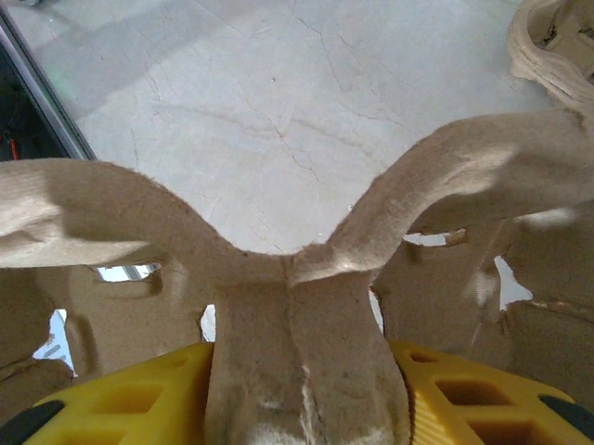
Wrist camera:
Compute the depth of the point at 540,336 in camera coordinates.
103 mm
Which is the closer of the two, the point at 47,156 or the point at 135,300?
the point at 135,300
Estimate the distance between the camera and the point at 109,260.
89 mm
Camera distance of the point at 271,216?
312 mm
Can you tell how far the point at 432,62 is from the camera?
314 mm
I need to know: is the point at 208,107 over 170 mm from the camera? Yes or no?
yes
How long would a straight line from the point at 540,336 to the point at 432,62 be?
277 mm
